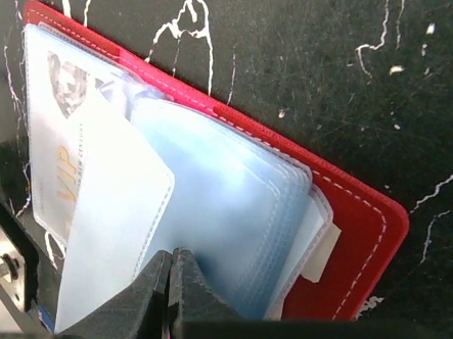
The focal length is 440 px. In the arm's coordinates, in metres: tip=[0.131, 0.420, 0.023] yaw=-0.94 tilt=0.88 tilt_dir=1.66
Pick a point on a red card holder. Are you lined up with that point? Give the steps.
Red card holder: at (372, 221)
Spot straight below the gripper: (191, 248)
Error right in the image ≈ 0.061 m
Error up in the image ≈ 0.036 m
Image right, in the arm's axes = (cos(yaw), sin(yaw)) = (cos(-0.94), sin(-0.94)) = (0.590, -0.808)
Image up, in the arm's axes = (-sin(yaw), cos(yaw)) = (0.808, 0.590)
Move = error right * image right + error up * image up = 0.061 * (0.590, -0.808) + 0.036 * (0.808, 0.590) = (0.065, -0.028) m
New position = tip + move = (0.131, 0.420) + (0.065, -0.028) = (0.196, 0.392) m
Length of the move = sqrt(0.065^2 + (-0.028)^2) = 0.071 m
Lined up (within 0.02 m)? 0.071 >= 0.02, so no
